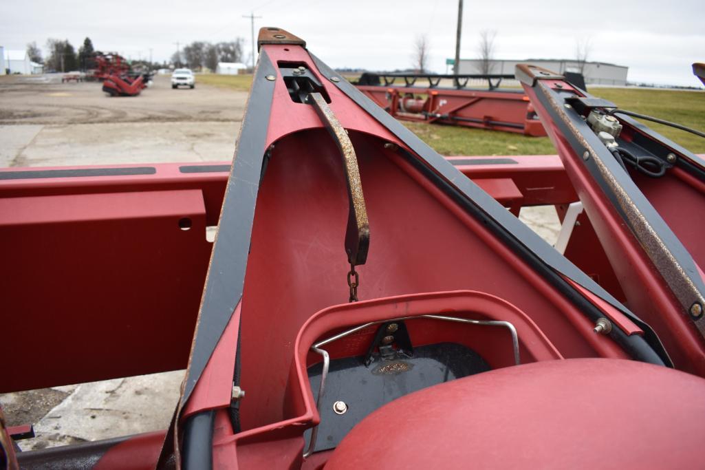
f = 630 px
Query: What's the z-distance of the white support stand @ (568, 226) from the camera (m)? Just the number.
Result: 2.845
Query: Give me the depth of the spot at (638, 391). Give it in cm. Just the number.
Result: 130.5
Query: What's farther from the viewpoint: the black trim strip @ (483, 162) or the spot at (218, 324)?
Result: black trim strip @ (483, 162)
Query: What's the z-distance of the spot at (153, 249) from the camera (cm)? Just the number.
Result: 216.3
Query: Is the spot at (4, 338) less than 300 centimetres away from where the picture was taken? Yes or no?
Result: yes
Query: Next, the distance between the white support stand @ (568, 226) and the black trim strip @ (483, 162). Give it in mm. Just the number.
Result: 539
